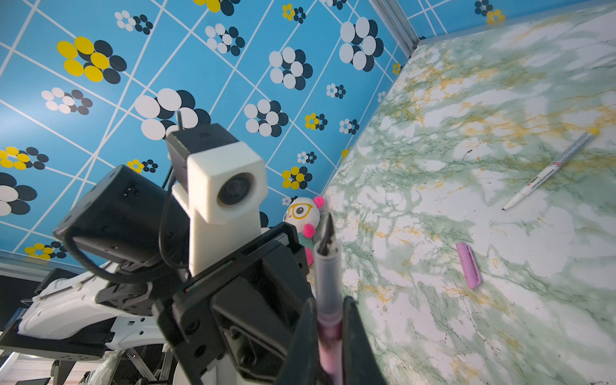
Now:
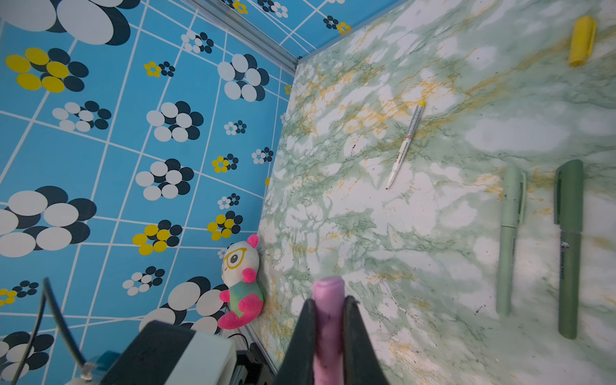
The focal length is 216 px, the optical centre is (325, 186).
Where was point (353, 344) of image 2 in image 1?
on the gripper
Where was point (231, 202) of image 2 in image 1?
[308, 159]
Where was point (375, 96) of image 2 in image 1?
[519, 105]
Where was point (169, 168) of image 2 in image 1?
[271, 109]
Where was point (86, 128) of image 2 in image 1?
[224, 51]
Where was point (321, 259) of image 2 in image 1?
[391, 247]
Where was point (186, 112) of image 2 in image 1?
[301, 61]
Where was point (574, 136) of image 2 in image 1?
out of view
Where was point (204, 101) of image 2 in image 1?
[319, 56]
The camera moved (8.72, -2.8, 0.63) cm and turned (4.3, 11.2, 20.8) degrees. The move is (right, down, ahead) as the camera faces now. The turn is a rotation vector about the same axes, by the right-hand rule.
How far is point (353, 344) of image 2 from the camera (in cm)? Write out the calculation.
In image 1: it moves with the camera, so can't triangulate
Depth by eye ~ 6.5 cm
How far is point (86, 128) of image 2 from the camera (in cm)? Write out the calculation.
In image 1: (224, 51)
Lens distortion: small, but non-square pixels can throw off triangulation
Depth by eye ~ 45.3 cm
